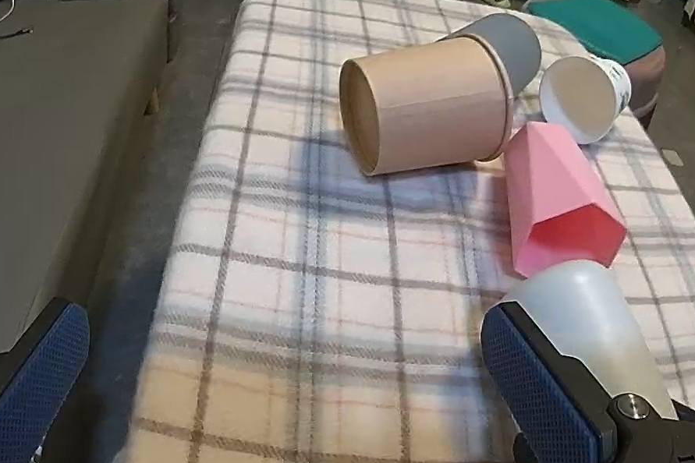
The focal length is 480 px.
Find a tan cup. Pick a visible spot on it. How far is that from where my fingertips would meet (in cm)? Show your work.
Where the fingertips would meet: pixel (281, 293), depth ≈ 13.1 cm
Tan cup: pixel (437, 104), depth ≈ 26.2 cm
Ahead = object depth - fingertip depth = 26.2 - 13.1 = 13.1 cm
Right of the fingertips ≈ 8.8 cm
Down from the fingertips ≈ -7.1 cm
Distance = sqrt(ahead^2 + right^2 + down^2) = sqrt(13.1^2 + 8.8^2 + (-7.1)^2) = 17.3 cm
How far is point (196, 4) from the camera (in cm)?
154.4
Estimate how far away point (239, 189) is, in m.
0.292
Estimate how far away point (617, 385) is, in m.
0.130
